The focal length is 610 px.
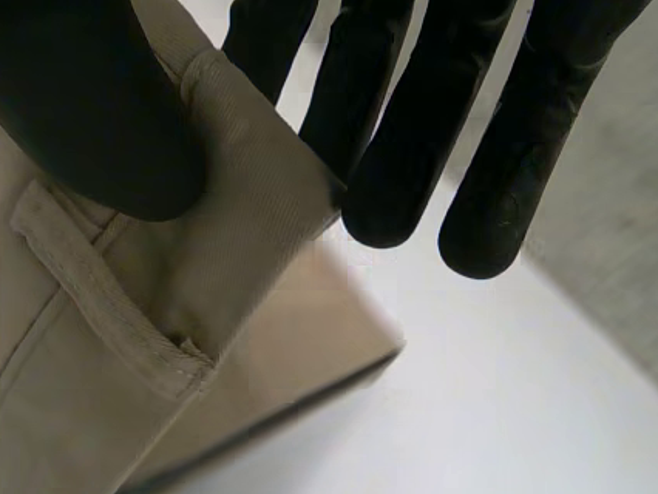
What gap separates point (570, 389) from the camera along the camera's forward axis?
0.535m

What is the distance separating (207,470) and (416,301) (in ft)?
0.845

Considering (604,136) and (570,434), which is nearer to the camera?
(570,434)

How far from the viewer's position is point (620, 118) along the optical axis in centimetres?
66.4

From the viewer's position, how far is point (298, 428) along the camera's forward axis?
297 millimetres

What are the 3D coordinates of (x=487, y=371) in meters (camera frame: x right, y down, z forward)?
(0.118, 0.093, 0.461)

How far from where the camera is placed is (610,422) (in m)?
0.541

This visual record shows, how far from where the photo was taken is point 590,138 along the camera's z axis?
0.680 metres

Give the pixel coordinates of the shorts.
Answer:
[115,329]

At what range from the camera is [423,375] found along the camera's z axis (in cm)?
39.9

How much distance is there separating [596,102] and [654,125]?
61 mm

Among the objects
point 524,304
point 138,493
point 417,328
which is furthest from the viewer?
point 524,304

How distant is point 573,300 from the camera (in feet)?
2.368

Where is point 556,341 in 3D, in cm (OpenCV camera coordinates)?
(21.9, 9.2, 59.9)

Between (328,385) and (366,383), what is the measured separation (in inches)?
1.39

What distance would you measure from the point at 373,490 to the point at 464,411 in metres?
0.121

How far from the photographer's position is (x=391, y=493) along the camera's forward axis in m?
0.308

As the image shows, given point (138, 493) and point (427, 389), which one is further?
point (427, 389)
